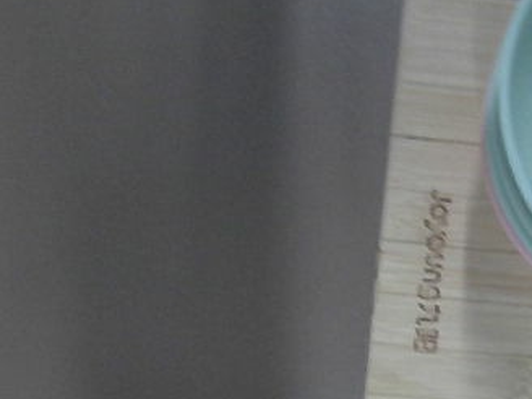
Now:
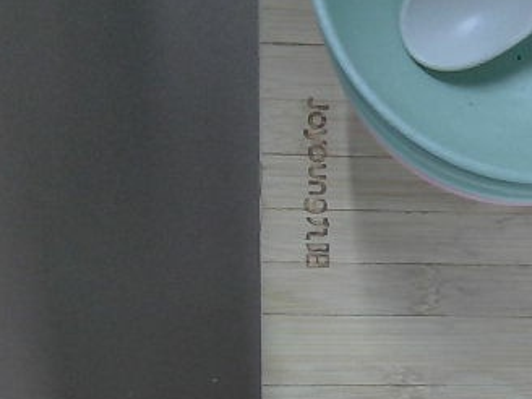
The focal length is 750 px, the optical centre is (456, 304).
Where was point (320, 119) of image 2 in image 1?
[442, 211]
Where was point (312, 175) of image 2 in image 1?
[428, 264]
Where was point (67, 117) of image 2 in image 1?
[191, 186]
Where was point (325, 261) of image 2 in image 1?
[432, 347]
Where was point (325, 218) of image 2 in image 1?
[436, 305]
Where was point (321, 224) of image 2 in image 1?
[433, 311]
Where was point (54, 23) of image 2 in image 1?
[188, 96]
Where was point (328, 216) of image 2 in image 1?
[440, 304]
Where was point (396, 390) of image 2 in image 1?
out of view
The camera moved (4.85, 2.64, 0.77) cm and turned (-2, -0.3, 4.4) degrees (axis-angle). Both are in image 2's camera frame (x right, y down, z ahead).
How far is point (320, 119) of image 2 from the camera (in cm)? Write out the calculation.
Same point in image 1: (442, 211)
Lens distortion: small
Corrected for the turn = (442, 211) rotated by (2, 0.3, -4.4) degrees = (438, 186)
Disparity in x = 438 - 320 = 118 px
Pixels from centre = 438 - 456 = -18 px
Depth = (focal length × move right - pixels from centre × move ahead) / disparity = (750 × 4.85 - (-18) × 0.77) / 118 = (3637.5 - (-13.86)) / 118 = 3651.36 / 118 = 30.9 cm
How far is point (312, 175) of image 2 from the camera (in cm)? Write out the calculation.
Same point in image 1: (428, 264)
Lens distortion: small
Corrected for the turn = (428, 264) rotated by (2, 0.3, -4.4) degrees = (428, 240)
Disparity in x = 428 - 312 = 116 px
Pixels from centre = 428 - 456 = -28 px
Depth = (focal length × move right - pixels from centre × move ahead) / disparity = (750 × 4.85 - (-28) × 0.77) / 116 = (3637.5 - (-21.56)) / 116 = 3659.06 / 116 = 31.5 cm
